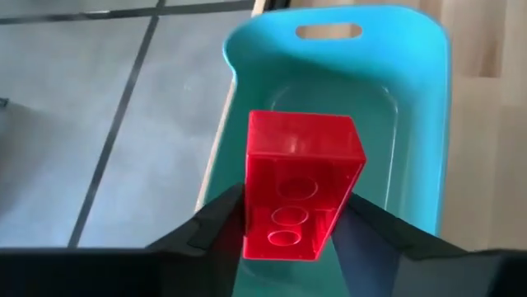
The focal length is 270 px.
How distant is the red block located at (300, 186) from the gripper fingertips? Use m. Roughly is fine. 0.03 m
